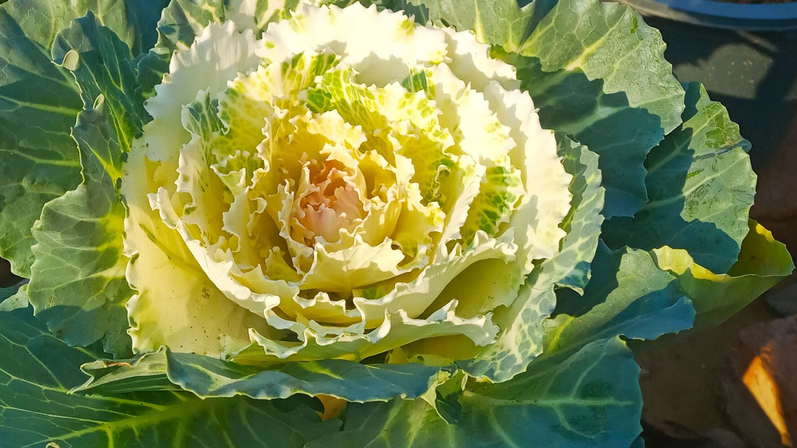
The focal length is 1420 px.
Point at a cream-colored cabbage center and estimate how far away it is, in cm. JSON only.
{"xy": [335, 189], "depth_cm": 69.5}
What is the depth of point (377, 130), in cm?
70.5
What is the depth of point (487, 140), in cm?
69.0
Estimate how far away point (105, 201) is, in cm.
67.7
